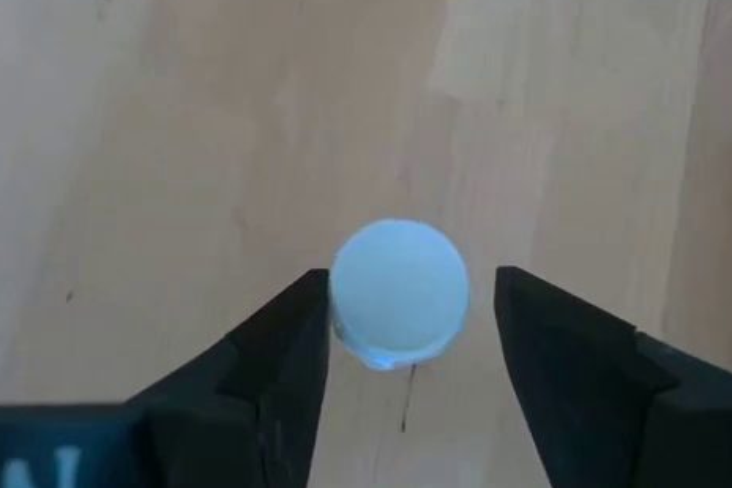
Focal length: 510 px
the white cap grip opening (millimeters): 25
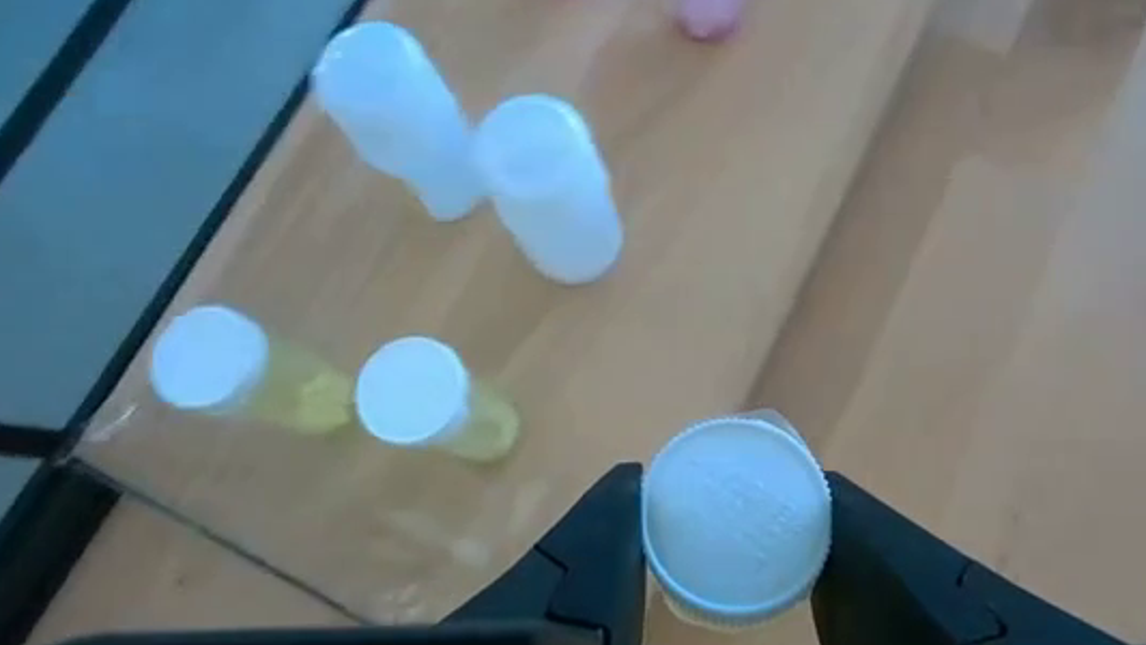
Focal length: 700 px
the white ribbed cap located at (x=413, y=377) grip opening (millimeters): 27
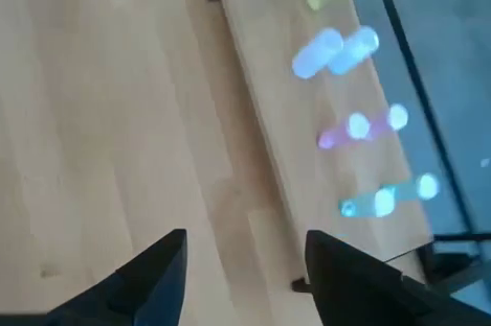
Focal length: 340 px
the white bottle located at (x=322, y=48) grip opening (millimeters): 33
